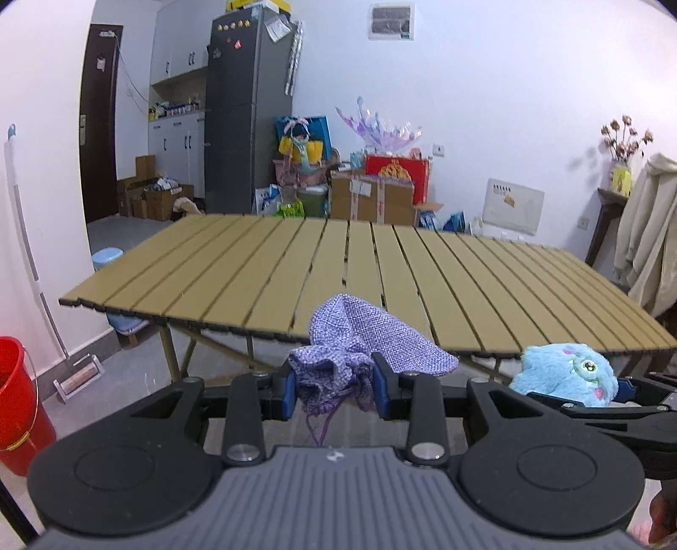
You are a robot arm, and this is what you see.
Tell me if the spot at pixel (472, 140) is beyond 300 cm from the camera. Reply YES or NO. NO
What distance is there between the spot at pixel (243, 368) and the spot at pixel (472, 140) in centimetres? Tell me briefly. approx 205 cm
For the spot at pixel (380, 81) and the spot at pixel (154, 221), which is farther from the camera? Tell me briefly. The spot at pixel (154, 221) is the more distant one.
I'd like the distance from the camera to the spot at pixel (345, 125). Use centimetres. Tell me briefly. Maybe 223 cm.
Does the spot at pixel (111, 69) fall at a range of less than 99 cm from the camera? Reply YES or NO. NO
The spot at pixel (243, 368) is how far from the camera in centimetres? Tell me briefly. Roughly 100 cm from the viewpoint.
I'd like the distance from the camera to the spot at pixel (474, 285). Use centimetres. Tell me briefly. The depth is 53 cm.
Tell me the distance between the spot at pixel (474, 285) and the spot at pixel (380, 81). Use centimetres. Tell me briefly. They're about 215 cm apart.
